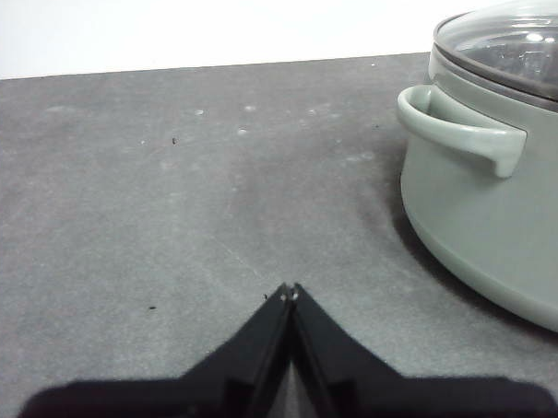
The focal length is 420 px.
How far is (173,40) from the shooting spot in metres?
0.672

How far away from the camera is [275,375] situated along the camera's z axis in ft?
0.325

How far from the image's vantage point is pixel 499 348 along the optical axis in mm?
236

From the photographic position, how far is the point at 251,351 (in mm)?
88

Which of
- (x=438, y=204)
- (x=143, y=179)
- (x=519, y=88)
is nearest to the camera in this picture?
(x=519, y=88)

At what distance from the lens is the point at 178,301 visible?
272mm

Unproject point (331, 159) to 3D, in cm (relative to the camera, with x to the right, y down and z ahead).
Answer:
(5.4, -5.0, 42.6)

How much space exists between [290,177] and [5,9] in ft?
1.723

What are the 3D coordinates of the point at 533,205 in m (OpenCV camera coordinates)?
(0.121, -0.002, 0.198)

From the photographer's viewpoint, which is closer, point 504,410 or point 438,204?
point 504,410

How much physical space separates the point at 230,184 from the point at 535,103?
261mm

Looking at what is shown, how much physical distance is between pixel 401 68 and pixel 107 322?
1.900 ft

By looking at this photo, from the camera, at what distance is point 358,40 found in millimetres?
713

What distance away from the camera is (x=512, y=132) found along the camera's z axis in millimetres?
190

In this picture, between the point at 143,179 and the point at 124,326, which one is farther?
the point at 143,179

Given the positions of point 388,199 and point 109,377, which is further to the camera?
point 388,199

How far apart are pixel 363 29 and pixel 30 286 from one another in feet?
2.063

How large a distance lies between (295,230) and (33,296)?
185 millimetres

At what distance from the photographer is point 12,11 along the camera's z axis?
2.021 ft

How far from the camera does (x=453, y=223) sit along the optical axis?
0.797ft

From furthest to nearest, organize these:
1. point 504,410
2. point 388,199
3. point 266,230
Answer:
point 388,199 → point 266,230 → point 504,410

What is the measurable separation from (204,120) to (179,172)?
12.8cm

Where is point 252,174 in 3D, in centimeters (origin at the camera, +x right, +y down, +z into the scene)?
(-2.6, -3.3, 40.4)
